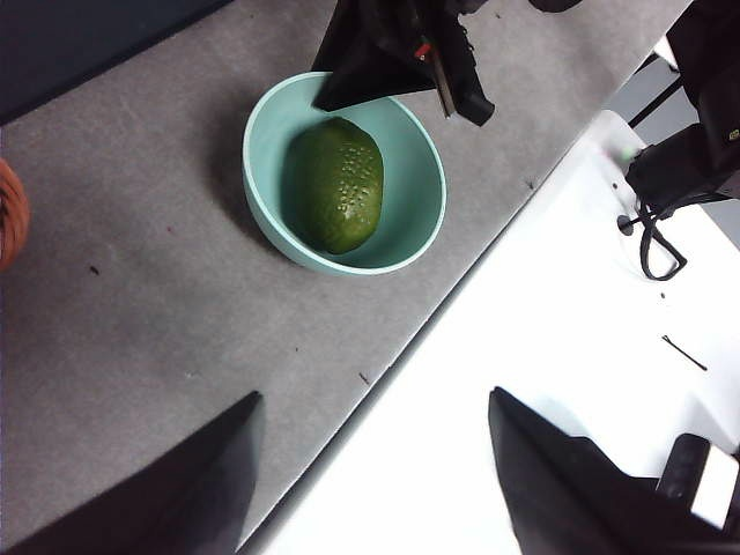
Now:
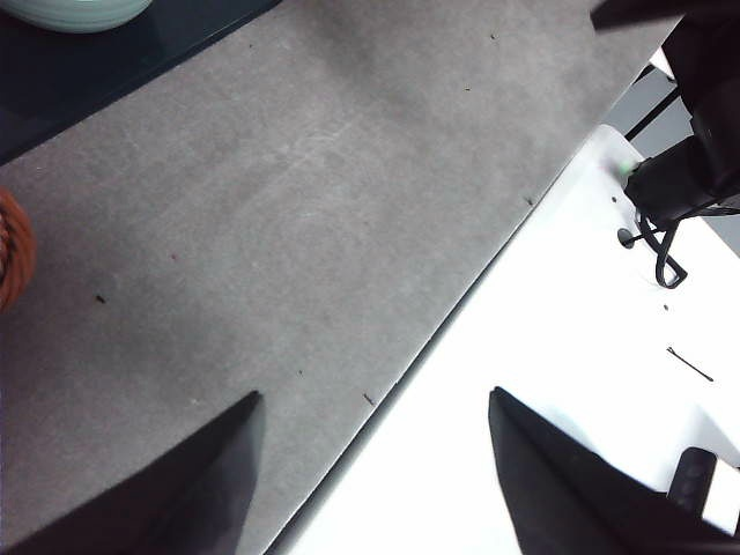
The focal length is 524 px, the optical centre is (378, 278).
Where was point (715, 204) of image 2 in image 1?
[712, 188]
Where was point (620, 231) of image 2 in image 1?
[619, 218]
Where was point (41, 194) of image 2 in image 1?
[34, 161]
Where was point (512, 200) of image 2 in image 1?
[513, 183]
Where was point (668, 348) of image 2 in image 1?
[664, 336]
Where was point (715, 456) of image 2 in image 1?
[708, 442]
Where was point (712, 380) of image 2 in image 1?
[706, 370]
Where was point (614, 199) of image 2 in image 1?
[615, 185]
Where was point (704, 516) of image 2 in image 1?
[694, 502]
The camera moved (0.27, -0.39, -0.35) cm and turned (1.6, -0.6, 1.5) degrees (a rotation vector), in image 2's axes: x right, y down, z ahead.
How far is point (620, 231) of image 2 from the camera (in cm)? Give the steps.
In image 1: (619, 218)
Lens distortion: small
With the camera's turn undone = (619, 218) rotated by (-1.6, 0.6, -1.5) degrees = (623, 226)
Shift in y = 226 - 231 = -5 px, too small to triangulate
Depth ≈ 46.7 cm
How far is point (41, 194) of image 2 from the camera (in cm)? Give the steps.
In image 1: (34, 161)
Lens distortion: small
With the camera's turn undone = (34, 161) rotated by (-1.6, 0.6, -1.5) degrees = (41, 186)
Shift in y = 186 - 194 = -8 px, too small to triangulate
Depth ≈ 27.5 cm
